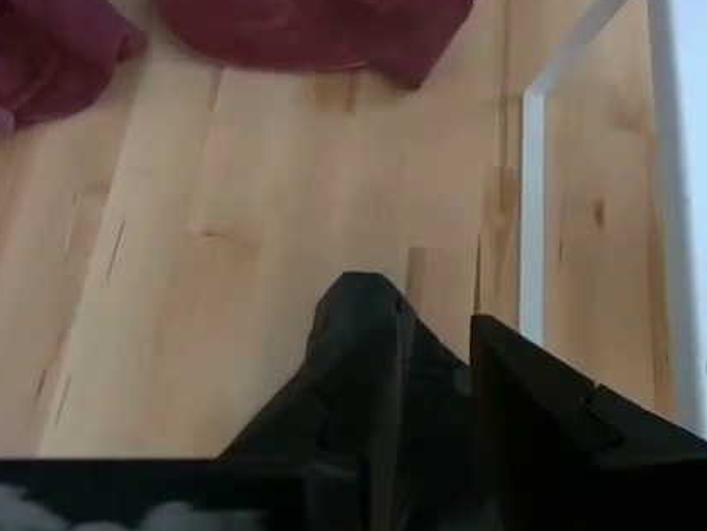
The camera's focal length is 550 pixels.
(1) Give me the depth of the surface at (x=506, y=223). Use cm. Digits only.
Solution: 34.7
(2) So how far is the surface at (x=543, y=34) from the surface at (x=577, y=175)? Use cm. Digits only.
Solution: 11.1
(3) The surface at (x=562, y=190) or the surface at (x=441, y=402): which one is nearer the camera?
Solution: surface at (x=441, y=402)
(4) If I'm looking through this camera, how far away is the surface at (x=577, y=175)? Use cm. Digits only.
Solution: 36.2
